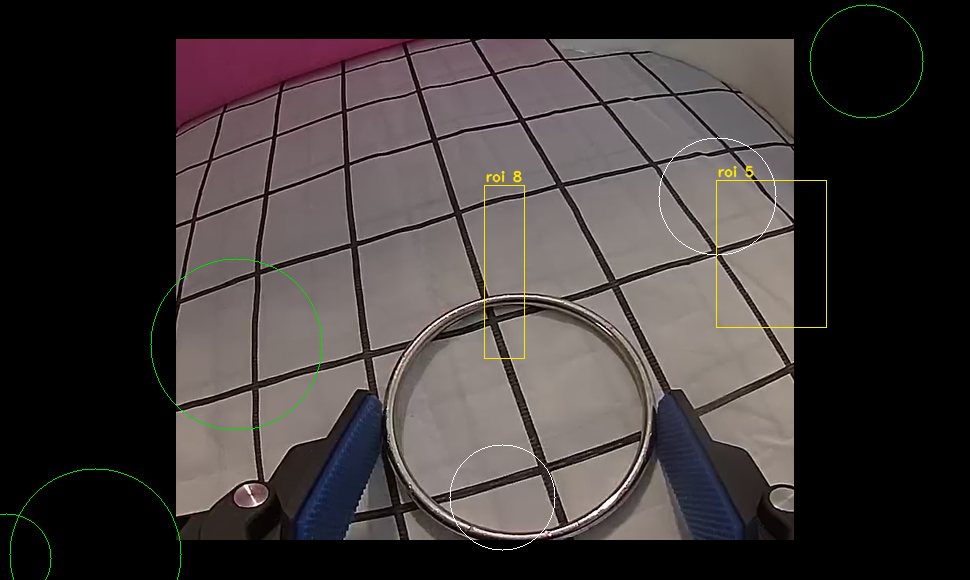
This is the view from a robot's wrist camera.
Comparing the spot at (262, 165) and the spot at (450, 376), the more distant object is the spot at (262, 165).
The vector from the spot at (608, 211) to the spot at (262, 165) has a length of 159 mm.
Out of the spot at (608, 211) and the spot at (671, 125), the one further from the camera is the spot at (671, 125).
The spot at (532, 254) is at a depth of 156 mm.
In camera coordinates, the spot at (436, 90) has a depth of 224 mm.
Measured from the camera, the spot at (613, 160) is 179 mm away.
